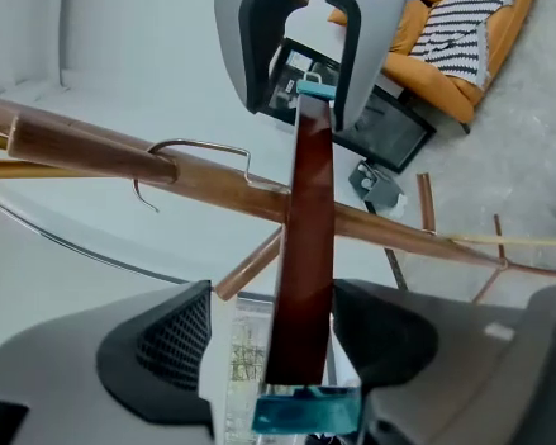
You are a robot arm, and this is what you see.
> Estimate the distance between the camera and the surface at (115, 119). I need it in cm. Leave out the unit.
89.5
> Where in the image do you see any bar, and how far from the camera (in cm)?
(304, 245), 10.9 centimetres
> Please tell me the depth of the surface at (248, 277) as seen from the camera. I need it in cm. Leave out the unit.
15.2
